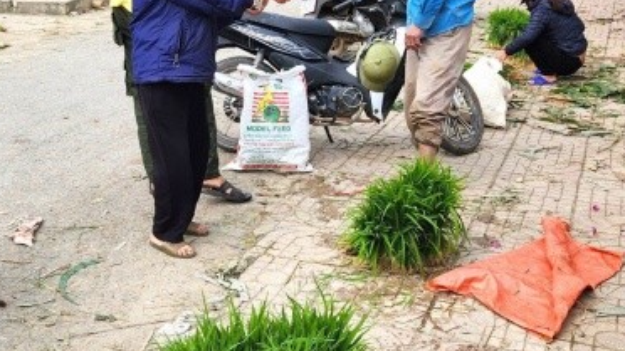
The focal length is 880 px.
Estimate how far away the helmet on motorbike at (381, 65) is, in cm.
563.5
